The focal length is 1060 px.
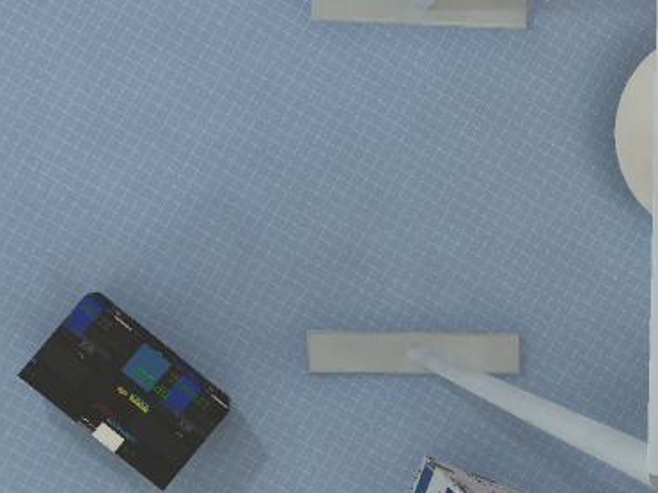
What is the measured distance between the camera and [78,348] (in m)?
0.694

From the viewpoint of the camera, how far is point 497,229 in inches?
31.40

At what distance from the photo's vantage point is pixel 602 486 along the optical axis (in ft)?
2.630

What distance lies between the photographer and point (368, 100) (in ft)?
2.592

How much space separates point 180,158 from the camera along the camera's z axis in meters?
0.777

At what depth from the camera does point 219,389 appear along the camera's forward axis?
771mm

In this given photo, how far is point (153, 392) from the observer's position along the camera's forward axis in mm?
698

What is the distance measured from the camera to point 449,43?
797mm

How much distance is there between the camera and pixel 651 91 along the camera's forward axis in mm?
799
